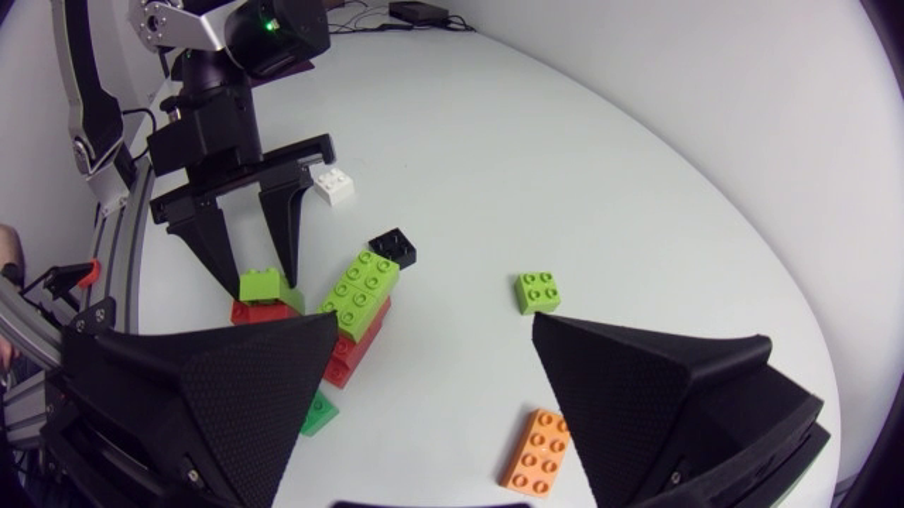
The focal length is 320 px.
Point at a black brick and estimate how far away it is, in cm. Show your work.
Position in the image: (393, 247)
Edge pixels: (380, 236), (410, 266)
Size in pixels = √((410 - 380)² + (266 - 236)²) = 42 px
True size ≈ 3.7 cm
Distance from the camera = focal length × true size / size in pixels = 320 × 3.7 / 42 = 28.2 cm
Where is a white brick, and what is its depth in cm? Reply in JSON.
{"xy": [332, 184], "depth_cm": 32.2}
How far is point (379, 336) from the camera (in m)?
0.244
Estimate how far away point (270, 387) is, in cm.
6.5
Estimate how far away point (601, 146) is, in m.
0.457
